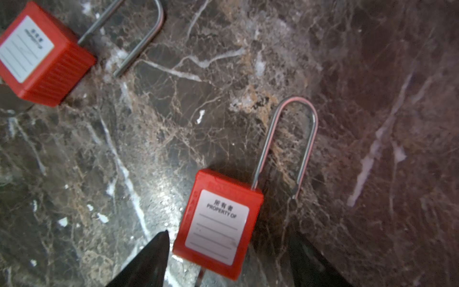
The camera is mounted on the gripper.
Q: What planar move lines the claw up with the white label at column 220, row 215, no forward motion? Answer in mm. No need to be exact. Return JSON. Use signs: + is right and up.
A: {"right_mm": -3, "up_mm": 17}
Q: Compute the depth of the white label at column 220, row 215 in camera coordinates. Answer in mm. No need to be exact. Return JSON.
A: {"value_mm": 88}
